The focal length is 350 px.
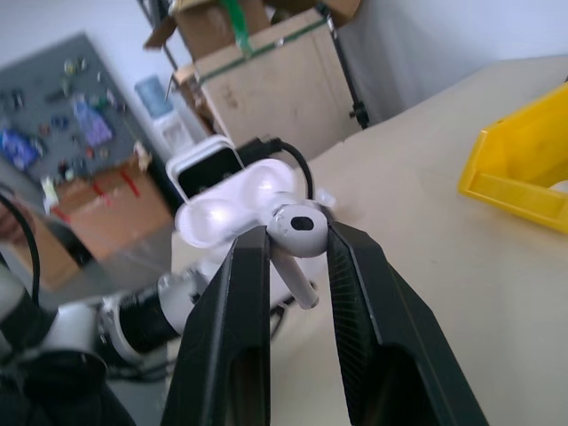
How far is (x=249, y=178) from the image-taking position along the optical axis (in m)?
0.14

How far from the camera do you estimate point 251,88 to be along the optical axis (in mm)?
919

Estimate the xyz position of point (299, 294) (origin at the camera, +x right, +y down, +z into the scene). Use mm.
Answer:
(7, 29, 121)

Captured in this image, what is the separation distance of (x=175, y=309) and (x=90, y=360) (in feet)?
0.26

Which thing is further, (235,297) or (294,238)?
(294,238)

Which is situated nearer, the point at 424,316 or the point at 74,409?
the point at 424,316

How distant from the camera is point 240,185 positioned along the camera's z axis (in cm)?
14.0

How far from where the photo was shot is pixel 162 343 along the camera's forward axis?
0.32 m

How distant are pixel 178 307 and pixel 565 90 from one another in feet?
1.48

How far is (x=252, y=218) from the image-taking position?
13.9 centimetres

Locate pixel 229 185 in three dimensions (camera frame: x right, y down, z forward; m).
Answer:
(-0.020, -0.011, 0.140)

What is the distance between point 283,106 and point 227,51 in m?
0.20

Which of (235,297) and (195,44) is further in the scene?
(195,44)

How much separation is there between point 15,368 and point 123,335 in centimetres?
7.8

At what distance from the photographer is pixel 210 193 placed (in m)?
0.14

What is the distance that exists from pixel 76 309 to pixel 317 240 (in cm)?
30.7

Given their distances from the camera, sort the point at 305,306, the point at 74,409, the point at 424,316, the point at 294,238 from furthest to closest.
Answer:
the point at 74,409, the point at 305,306, the point at 294,238, the point at 424,316

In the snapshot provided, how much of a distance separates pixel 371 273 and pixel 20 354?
30.7 centimetres

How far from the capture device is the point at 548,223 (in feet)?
0.95

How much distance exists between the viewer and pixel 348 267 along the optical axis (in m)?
0.07

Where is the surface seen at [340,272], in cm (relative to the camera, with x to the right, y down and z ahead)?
(1.4, 1.4, 8.1)

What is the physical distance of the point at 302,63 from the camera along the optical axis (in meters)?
0.93

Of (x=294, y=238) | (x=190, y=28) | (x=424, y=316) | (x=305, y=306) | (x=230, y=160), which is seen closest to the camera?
(x=424, y=316)
